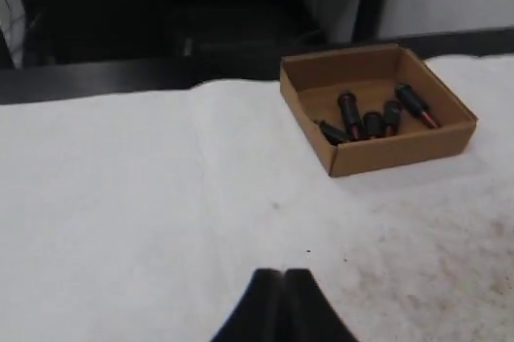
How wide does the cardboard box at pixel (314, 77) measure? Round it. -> Maybe 17 cm.
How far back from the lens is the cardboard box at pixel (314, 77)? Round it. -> Its depth is about 55 cm.
